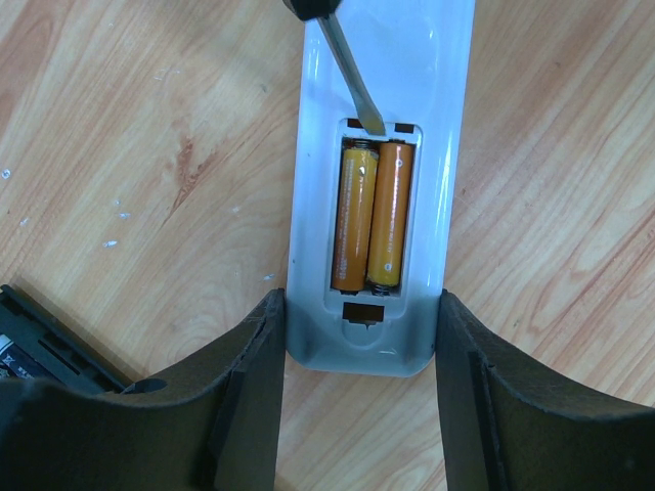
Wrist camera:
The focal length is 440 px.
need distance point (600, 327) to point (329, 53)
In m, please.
0.130 meters
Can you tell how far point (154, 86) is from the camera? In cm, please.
14.9 centimeters
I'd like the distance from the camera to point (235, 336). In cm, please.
10.5 centimeters
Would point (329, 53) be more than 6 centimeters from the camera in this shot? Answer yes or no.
yes
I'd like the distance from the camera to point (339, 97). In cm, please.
12.4 centimeters
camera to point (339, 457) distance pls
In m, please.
0.161 meters
